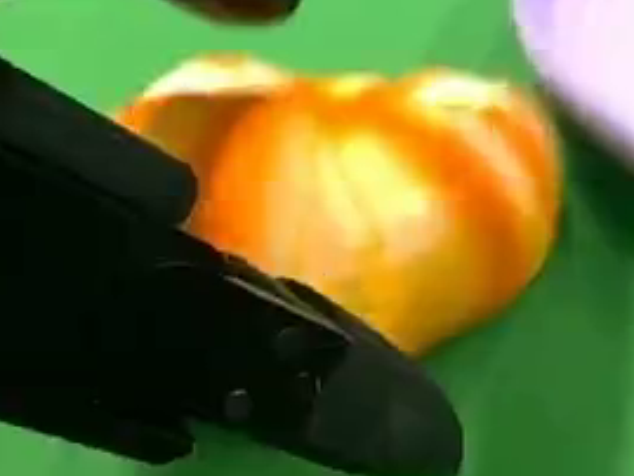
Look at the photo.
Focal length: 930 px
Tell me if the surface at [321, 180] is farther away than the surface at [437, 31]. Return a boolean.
false
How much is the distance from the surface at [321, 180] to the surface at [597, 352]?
0.063 m
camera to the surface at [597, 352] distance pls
0.178 m
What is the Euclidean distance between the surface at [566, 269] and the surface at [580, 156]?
0.038 m
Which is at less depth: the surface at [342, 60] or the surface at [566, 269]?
the surface at [566, 269]
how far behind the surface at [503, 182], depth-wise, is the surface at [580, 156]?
0.044 m
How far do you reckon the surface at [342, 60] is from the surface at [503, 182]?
0.114 m
